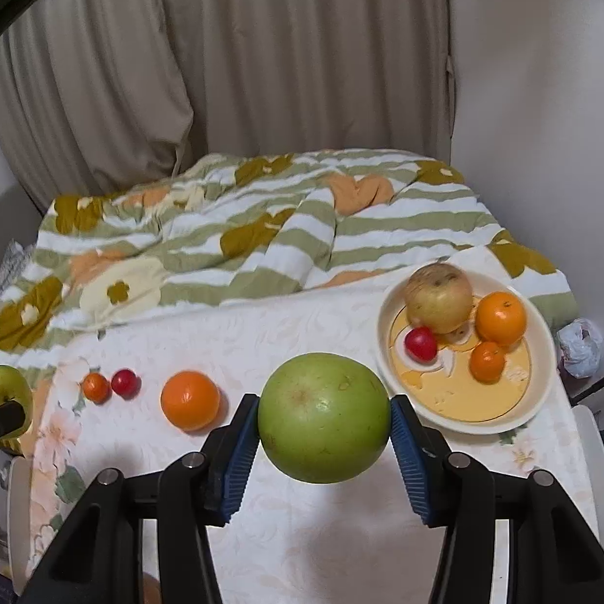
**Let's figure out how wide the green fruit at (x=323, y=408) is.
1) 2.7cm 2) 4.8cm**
2

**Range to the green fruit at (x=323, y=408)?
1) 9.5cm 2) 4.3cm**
1

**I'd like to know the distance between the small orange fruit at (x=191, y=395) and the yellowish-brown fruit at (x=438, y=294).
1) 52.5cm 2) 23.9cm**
2

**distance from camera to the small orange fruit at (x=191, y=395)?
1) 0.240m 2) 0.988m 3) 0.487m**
1

